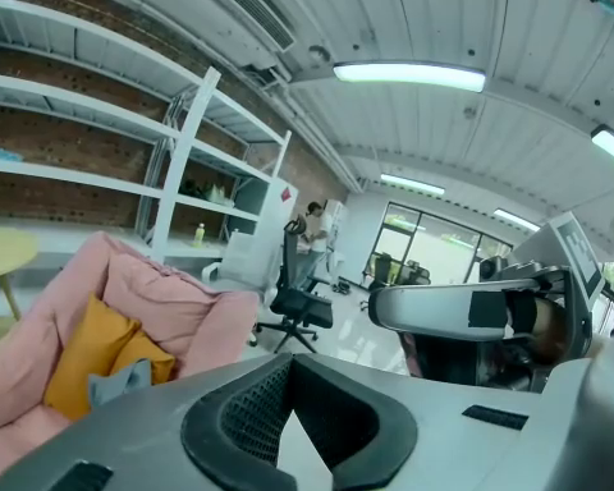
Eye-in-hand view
Which is closer: the point at 408,156, the point at 241,88? Tell me briefly. Going with the point at 241,88.
checking depth order, the point at 123,327 or the cloth near 123,384 nearer the camera? Tell me briefly. The cloth near 123,384 is closer.
What is the distance between the camera and the point at 142,133, in m? Tell me briefly. It's roughly 1.23 m from the lens.
How far do you reckon the point at 241,88 is from the cloth near 123,384, in m? Tell me briefly. About 2.91 m apart.
how far away is the point at 123,161 from the point at 219,96
(in m) Tell me briefly. It comes to 1.06 m.
Work out which of the point at 219,96 and the point at 306,146 is closer to the camera. Tell me briefly. The point at 219,96 is the nearer one.
I want to know how far the point at 123,161 is from the camera. (in m) Tell me briefly. 1.27 m.
how far between the point at 123,327 and the point at 306,146
(in m) Tell me briefly. Straight line: 3.81 m.
